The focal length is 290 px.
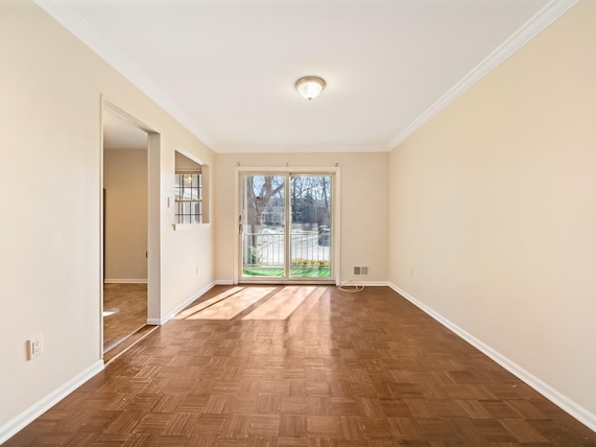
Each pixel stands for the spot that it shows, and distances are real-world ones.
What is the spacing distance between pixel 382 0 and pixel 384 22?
7.8 inches

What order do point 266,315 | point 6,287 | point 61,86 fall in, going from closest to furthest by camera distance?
point 6,287 → point 61,86 → point 266,315

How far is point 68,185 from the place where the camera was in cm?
189

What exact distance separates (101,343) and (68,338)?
0.37 metres

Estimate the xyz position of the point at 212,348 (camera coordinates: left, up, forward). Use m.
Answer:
(0.76, -1.10, 2.58)

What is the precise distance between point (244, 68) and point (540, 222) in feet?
8.08

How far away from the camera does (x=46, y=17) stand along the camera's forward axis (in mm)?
1715

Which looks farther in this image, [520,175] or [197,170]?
[197,170]

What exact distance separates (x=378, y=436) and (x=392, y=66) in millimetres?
2607

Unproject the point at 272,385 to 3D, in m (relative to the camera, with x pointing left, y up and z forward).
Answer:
(0.17, -1.11, 1.99)

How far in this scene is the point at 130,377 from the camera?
2.09 meters

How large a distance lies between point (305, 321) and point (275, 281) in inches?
80.5

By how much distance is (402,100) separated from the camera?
316cm

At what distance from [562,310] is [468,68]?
197 centimetres

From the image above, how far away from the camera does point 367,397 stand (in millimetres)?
1862

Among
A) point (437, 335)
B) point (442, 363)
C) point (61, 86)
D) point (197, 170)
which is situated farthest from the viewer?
point (197, 170)

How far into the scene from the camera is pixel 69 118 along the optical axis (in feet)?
6.22

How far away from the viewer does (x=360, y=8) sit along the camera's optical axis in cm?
178

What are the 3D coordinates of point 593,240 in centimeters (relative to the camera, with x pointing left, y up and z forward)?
(-159, -9, 158)

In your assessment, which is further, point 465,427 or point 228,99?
point 228,99

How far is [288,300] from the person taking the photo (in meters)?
4.16

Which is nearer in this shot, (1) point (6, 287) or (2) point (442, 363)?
(1) point (6, 287)

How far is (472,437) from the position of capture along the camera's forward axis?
1530 millimetres
